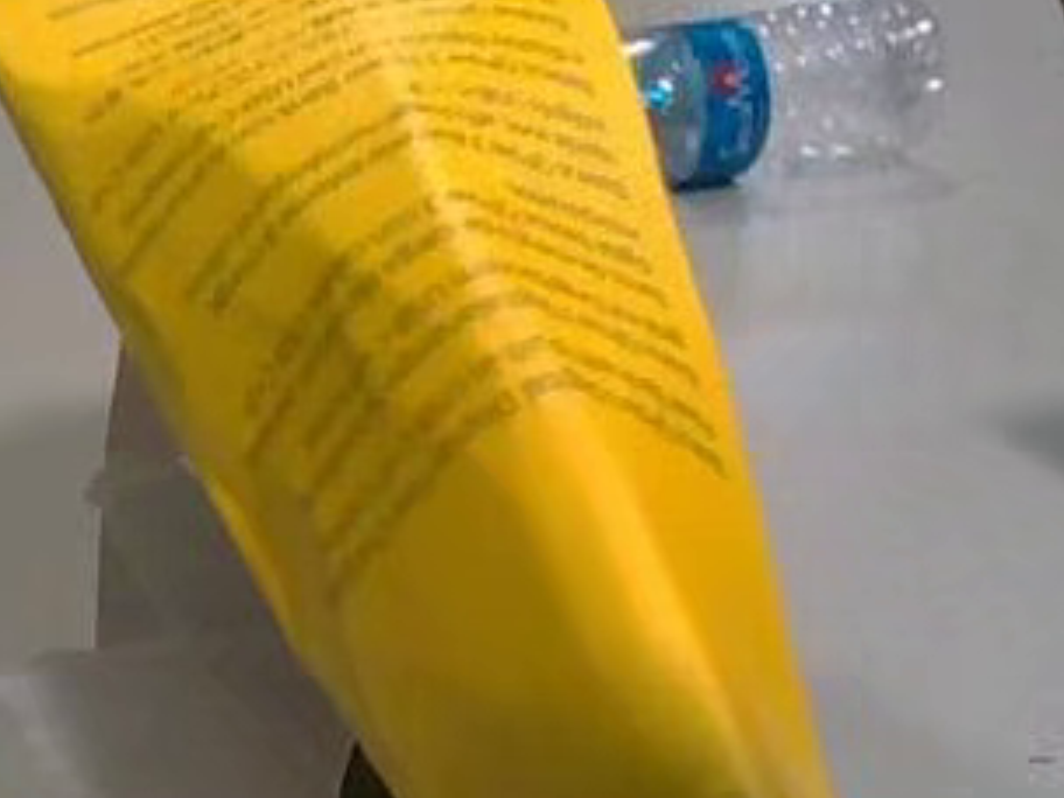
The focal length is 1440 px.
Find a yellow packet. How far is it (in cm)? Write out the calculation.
Location: (292, 22)
Edge pixels: (200, 471), (681, 252)
Span in pixels = sqrt((681 - 200)^2 + (471 - 252)^2) = 529 px
True span ≈ 3.2 cm
Depth = focal length * true span / span in pixels = 1440 * 3.2 / 529 = 8.7 cm
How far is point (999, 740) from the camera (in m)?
0.239
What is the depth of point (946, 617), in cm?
26.7
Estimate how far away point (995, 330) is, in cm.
36.5
